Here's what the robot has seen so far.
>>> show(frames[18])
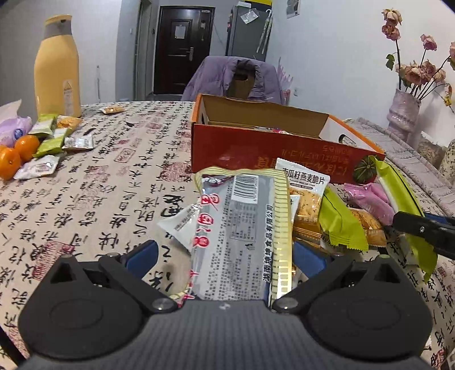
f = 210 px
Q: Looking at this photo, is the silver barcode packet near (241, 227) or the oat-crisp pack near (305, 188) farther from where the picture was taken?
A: the oat-crisp pack
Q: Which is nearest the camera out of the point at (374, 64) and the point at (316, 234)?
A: the point at (316, 234)
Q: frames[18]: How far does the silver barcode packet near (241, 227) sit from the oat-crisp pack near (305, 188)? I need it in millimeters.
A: 105 mm
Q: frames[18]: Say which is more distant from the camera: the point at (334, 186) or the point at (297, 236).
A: the point at (334, 186)
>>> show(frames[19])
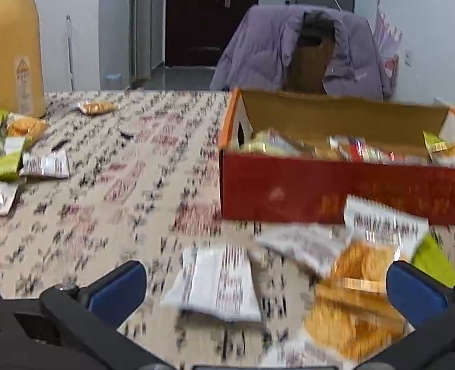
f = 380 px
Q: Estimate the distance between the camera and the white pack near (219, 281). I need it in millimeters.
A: 250 mm
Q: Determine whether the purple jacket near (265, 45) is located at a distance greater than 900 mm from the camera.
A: yes
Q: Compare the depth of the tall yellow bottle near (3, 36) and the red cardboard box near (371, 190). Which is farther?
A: the tall yellow bottle
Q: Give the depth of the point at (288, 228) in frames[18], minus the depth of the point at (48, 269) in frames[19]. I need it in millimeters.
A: -121 mm
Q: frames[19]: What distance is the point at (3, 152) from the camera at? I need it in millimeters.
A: 409 mm
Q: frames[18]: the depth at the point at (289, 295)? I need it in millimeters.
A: 64 mm
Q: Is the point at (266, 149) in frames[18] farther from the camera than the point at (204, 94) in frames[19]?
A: no
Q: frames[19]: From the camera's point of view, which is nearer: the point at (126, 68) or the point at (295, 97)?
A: the point at (295, 97)
